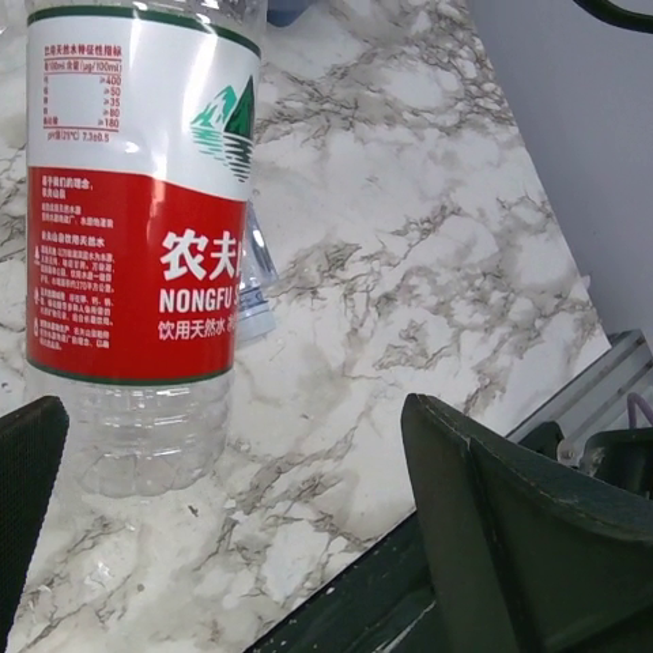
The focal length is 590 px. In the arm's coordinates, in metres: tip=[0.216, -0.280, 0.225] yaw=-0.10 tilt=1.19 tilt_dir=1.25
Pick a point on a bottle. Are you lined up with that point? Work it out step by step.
Bottle: at (142, 68)
Spot straight below the gripper: (200, 415)
Offset right in the picture: about -0.033 m
Offset up in the picture: about 0.077 m
Picture right, in the arm's axes = (cos(yaw), sin(yaw)) = (cos(-0.10), sin(-0.10)) = (0.995, -0.100)
Picture up, in the arm's axes = (-sin(yaw), cos(yaw)) = (0.100, 0.995)
Move = offset right * picture right + offset up * picture up = -0.033 * (0.995, -0.100) + 0.077 * (0.100, 0.995) = (-0.025, 0.080) m
Goal = tip + move = (0.216, -0.280) + (-0.025, 0.080) = (0.191, -0.200) m
Length of the move = sqrt((-0.025)^2 + 0.080^2) = 0.084 m
Lined up (within 0.02 m)? 0.084 >= 0.02, so no
